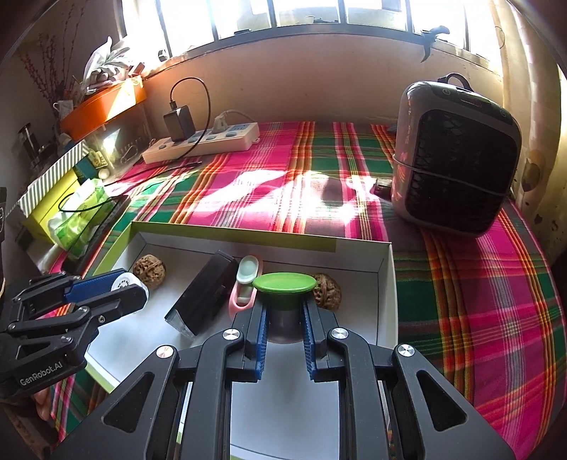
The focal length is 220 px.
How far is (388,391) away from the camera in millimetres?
58

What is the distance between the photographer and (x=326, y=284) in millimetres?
132

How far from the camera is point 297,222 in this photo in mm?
207

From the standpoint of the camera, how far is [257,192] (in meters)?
0.248

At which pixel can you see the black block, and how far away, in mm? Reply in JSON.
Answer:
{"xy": [206, 294], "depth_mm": 136}

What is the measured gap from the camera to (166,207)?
257 millimetres

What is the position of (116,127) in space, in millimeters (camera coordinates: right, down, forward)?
(-407, -271, 371)

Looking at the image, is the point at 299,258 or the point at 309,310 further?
the point at 299,258

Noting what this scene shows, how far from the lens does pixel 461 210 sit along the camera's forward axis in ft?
0.455

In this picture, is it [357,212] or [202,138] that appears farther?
[202,138]

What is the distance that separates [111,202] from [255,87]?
374 millimetres

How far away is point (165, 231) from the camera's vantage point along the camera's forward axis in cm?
18.5

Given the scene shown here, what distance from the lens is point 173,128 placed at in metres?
0.347

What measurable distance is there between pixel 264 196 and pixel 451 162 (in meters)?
0.190

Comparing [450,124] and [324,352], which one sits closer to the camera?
[324,352]

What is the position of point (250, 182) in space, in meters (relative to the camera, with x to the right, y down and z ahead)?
(-0.038, -0.068, 0.260)

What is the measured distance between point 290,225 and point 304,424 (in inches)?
6.53

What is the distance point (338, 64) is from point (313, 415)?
508 mm
